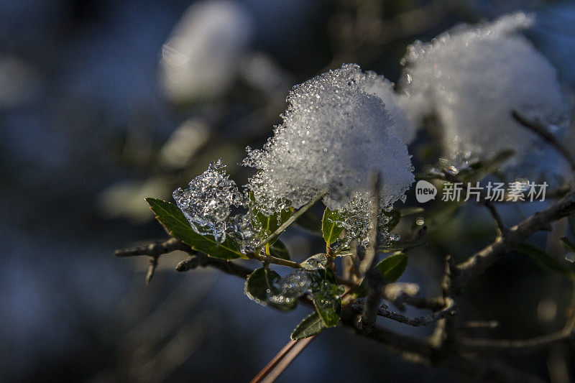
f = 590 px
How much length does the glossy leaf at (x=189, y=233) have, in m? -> roughly 0.025 metres
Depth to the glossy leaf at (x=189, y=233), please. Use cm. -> roughly 12.8 centimetres
